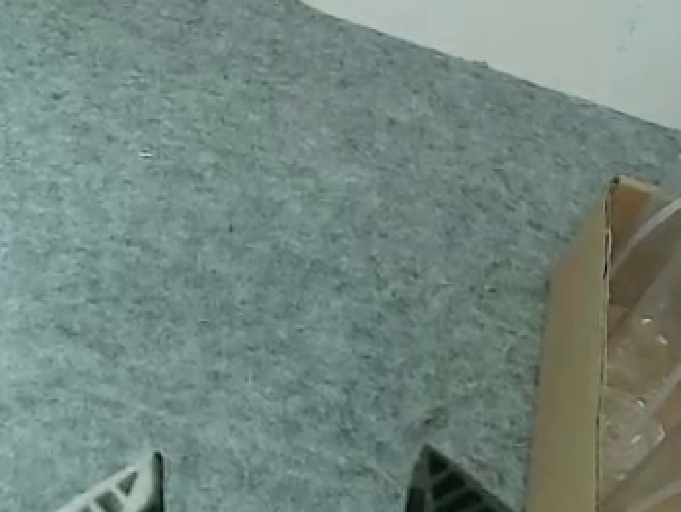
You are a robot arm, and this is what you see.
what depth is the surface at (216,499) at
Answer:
roughly 25.3 cm
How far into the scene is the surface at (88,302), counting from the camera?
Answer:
roughly 29.6 cm
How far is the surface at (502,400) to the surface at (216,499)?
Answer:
roughly 11.3 cm
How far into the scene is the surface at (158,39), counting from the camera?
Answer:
roughly 42.3 cm
